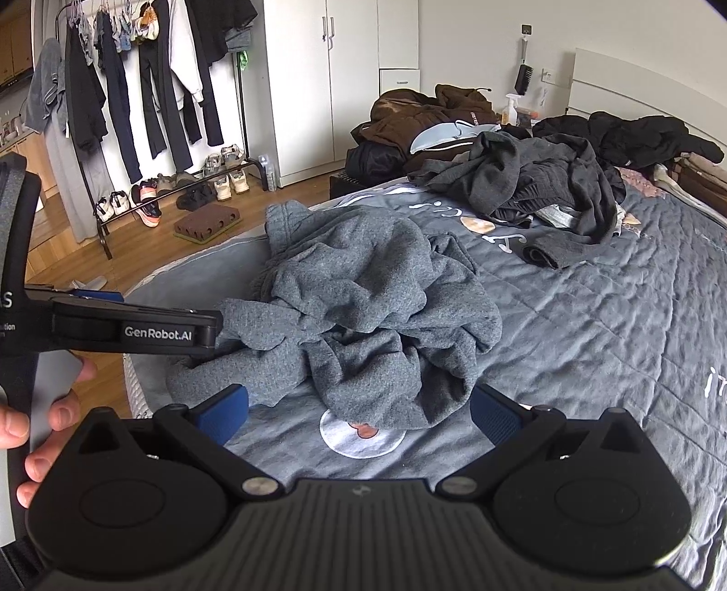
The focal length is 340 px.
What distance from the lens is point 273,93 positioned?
5.011 ft

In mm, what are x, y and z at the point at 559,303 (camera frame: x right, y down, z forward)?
(256, 9, 395)

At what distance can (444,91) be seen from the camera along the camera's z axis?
1.071m

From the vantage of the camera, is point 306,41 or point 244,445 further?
point 306,41

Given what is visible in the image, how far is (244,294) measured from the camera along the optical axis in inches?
16.08

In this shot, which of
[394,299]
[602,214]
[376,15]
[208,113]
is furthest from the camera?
[376,15]

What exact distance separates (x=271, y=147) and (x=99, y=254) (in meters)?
1.133

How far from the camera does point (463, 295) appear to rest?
302 mm

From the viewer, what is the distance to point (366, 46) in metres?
1.676

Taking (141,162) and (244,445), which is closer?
(244,445)

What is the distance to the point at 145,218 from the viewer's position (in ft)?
5.151

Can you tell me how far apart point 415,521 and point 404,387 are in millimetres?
234

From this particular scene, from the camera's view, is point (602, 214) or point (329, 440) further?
point (602, 214)

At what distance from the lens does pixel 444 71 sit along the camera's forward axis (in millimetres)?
1885

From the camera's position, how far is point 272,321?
265 mm

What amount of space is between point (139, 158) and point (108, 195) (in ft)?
0.940

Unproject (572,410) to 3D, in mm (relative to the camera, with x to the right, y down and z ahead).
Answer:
(206, 111, 276)

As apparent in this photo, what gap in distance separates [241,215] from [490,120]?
1.253 m

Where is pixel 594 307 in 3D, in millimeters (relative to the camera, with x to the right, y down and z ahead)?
(312, 13, 385)

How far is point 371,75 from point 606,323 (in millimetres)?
2043

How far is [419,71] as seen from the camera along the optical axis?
201.3 cm

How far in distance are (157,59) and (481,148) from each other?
62.84 inches

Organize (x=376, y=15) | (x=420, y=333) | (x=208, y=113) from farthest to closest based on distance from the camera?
(x=376, y=15) > (x=208, y=113) > (x=420, y=333)
